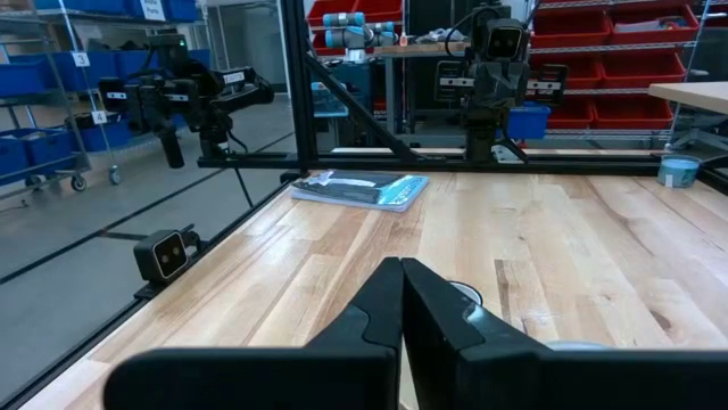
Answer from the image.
Under 1 m from the camera, the point at (90, 32)? Reply YES or NO.
NO

Under 3 m from the camera, the point at (364, 81)? Reply YES or NO.
YES

Under 0.7 m from the camera, the point at (572, 212)? Reply YES or NO.
YES

Under 1 m from the camera, the point at (305, 264)? Reply YES or NO.
YES

Under 7 m from the camera, the point at (221, 37)? Reply YES or NO.
YES

Under 1 m from the camera, the point at (605, 104)? Reply YES or NO.
NO

From where this photo was taken, how far away is the point at (655, 178) (m)?
Somewhere near 0.64 m.

If you stretched a string from the point at (221, 37) straight to the point at (605, 104), how long would it be (m)?
It's about 3.85 m.

